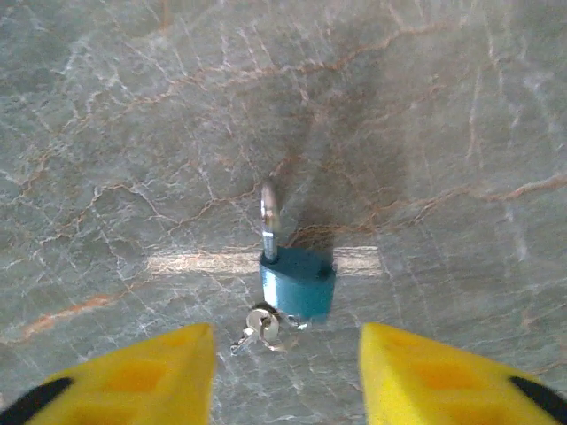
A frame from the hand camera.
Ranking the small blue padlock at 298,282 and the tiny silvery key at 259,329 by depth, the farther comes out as the tiny silvery key.
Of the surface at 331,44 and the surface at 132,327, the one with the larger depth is the surface at 132,327.
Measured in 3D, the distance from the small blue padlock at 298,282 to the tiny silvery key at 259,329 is 4 cm.
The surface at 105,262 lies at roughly 14 cm from the camera.
